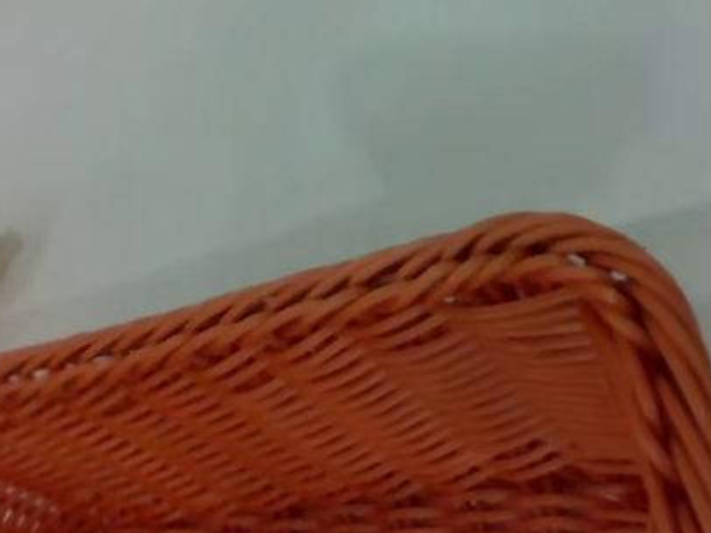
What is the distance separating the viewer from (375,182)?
0.381 metres

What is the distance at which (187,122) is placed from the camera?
0.429 meters

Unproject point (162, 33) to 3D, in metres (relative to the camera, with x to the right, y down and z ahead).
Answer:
(-0.081, -0.098, 0.449)

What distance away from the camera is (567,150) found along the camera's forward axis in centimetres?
35.0

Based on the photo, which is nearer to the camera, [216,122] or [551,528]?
[551,528]

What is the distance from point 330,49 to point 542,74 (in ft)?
0.292

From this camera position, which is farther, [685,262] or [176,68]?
[176,68]

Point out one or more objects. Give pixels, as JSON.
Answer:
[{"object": "basket", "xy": [523, 249]}]

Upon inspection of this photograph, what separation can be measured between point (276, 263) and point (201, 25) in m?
0.117

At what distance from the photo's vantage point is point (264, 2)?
0.430m

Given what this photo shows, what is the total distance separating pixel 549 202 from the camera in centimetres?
34.7

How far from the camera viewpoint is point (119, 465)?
325 mm

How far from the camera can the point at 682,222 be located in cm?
32.5

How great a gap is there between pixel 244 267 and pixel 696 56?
0.581 feet

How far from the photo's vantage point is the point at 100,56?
0.461m

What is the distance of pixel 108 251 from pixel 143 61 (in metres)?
0.084

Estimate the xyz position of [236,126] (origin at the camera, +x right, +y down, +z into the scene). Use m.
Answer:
(-0.047, -0.055, 0.417)
